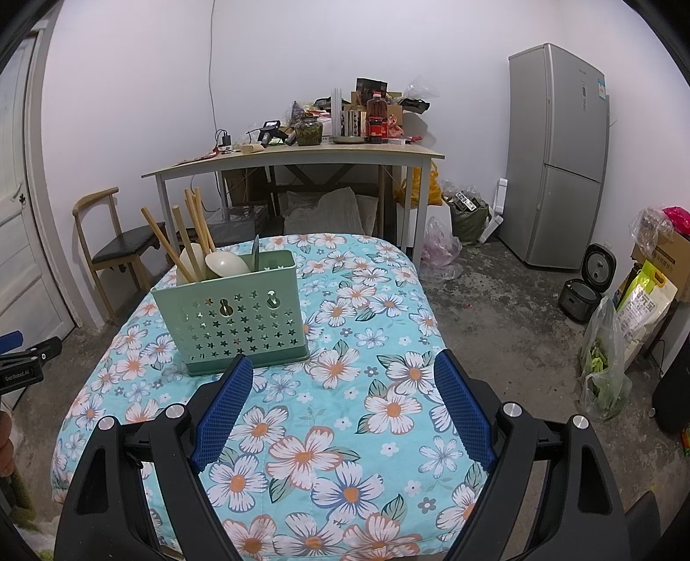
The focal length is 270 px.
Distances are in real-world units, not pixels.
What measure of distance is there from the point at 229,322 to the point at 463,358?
3.159 ft

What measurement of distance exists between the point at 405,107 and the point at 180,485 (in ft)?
6.63

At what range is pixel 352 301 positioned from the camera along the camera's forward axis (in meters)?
0.46

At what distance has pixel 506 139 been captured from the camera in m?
1.73

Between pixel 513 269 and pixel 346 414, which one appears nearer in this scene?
pixel 346 414

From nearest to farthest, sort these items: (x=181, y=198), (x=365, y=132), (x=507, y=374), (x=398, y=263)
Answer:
(x=398, y=263), (x=507, y=374), (x=365, y=132), (x=181, y=198)

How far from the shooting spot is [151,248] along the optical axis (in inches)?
59.31

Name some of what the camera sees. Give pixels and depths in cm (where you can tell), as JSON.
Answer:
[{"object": "cluttered table", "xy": [301, 155], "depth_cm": 81.0}, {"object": "grey fridge", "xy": [559, 155]}]

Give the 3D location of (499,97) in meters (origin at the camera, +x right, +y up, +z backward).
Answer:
(1.260, 1.500, -1.552)

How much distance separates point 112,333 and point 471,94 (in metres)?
2.93

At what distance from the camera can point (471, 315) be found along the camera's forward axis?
1217 millimetres

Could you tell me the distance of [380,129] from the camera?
1136mm

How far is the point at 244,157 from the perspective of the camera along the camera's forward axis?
827 mm

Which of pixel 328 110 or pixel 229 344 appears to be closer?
pixel 229 344

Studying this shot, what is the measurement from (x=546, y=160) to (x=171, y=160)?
259.2 centimetres

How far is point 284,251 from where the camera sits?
340mm

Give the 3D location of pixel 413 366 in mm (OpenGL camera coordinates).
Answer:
(91, -114, -340)

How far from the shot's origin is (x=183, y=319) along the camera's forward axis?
0.29 m
